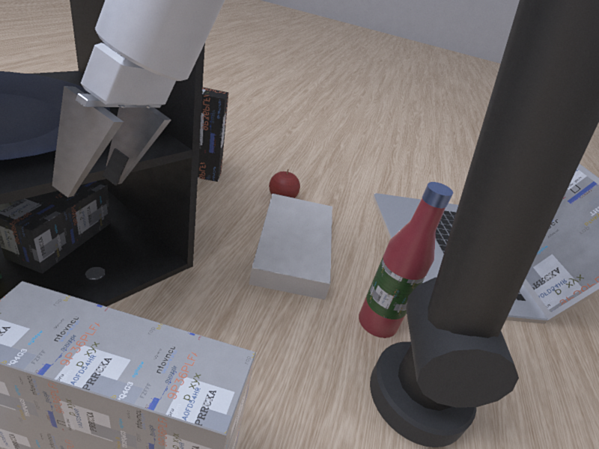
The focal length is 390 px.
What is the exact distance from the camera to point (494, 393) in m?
0.389

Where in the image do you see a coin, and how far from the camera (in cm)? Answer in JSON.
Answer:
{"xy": [95, 273], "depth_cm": 53.4}

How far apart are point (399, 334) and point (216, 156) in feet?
1.551

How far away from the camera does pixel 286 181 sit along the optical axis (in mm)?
759

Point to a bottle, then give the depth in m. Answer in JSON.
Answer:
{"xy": [404, 265], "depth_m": 0.482}

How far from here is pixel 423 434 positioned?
42.6cm

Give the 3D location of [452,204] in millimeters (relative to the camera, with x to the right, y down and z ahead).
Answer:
(353, -46, 906)

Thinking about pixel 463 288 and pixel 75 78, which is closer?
pixel 463 288

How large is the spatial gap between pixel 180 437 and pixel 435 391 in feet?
0.846

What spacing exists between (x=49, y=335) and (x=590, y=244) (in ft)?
2.470

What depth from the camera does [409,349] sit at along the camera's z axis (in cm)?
45.7

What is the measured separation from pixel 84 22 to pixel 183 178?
273 mm

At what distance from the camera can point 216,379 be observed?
0.273 metres

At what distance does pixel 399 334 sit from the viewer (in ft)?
1.864

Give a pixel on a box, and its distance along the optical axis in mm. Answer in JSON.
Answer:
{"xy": [294, 248], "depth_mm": 626}

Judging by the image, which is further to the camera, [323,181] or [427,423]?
[323,181]

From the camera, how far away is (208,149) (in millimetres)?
766

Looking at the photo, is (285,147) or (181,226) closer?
(181,226)

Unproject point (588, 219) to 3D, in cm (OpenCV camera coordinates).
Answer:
(49.2, -0.8, 66.8)

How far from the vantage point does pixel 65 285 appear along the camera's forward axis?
0.510m
